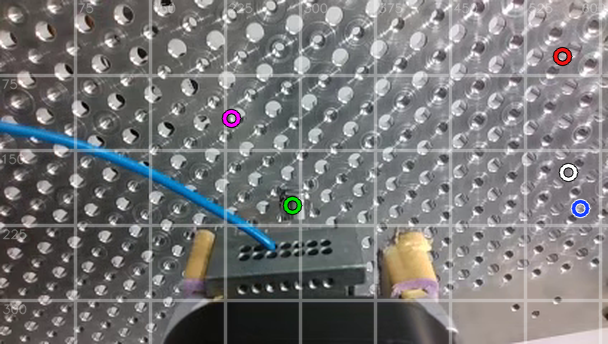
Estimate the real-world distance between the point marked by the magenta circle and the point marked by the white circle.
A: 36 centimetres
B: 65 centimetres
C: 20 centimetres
C

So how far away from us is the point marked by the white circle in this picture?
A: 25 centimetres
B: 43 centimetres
A

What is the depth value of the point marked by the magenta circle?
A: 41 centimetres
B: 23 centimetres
B

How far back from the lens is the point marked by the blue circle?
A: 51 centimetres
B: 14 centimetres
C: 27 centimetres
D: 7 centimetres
C

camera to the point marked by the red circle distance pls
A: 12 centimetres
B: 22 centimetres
B

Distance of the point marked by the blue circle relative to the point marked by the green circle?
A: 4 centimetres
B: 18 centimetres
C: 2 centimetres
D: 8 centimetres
B

